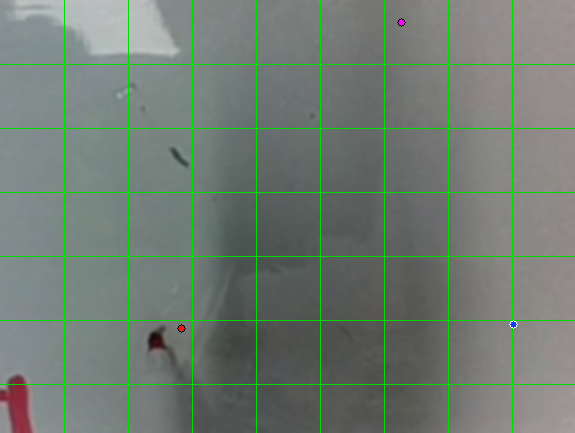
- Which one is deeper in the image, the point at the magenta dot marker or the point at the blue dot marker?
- the point at the blue dot marker
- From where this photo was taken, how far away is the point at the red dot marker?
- about 6 inches
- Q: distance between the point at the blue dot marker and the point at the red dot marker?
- about 3 inches
